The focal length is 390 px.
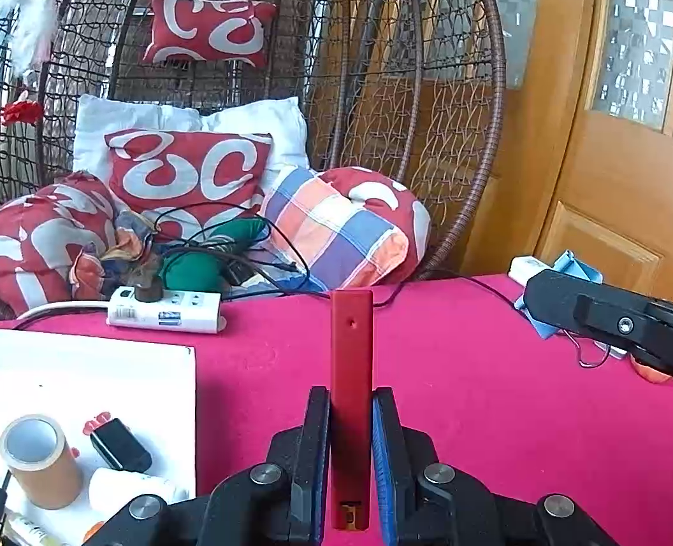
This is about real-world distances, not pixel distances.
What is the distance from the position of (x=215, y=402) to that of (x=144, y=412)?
64mm

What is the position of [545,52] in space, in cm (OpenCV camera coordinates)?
(40.3, -44.7, 60.6)

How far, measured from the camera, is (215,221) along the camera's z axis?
2.576 feet

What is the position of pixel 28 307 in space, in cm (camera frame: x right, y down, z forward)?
(-36.1, 3.0, 35.4)

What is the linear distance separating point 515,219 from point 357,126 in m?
0.441

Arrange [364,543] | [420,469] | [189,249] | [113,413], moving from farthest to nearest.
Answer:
[189,249], [113,413], [364,543], [420,469]

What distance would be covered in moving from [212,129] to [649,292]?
1.003m

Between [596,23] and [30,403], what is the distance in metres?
1.011

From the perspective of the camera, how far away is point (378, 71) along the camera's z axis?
0.867 meters

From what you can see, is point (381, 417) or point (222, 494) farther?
point (381, 417)

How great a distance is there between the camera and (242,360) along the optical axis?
0.379 metres

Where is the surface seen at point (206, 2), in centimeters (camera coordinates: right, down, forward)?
(-31.7, -66.4, 75.1)

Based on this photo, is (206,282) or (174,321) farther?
(206,282)

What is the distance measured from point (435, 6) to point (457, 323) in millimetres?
668

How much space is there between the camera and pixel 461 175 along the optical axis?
2.248 ft

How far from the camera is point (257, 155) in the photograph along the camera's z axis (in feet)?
2.843

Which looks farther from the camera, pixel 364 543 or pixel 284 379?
pixel 284 379

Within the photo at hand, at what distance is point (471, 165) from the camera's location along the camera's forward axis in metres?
0.670

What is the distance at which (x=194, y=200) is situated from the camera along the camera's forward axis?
30.73 inches

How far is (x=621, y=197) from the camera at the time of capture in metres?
0.549

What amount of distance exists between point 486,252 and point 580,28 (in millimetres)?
526

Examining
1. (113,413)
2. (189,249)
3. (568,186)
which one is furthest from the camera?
(568,186)

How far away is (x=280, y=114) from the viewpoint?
3.023ft
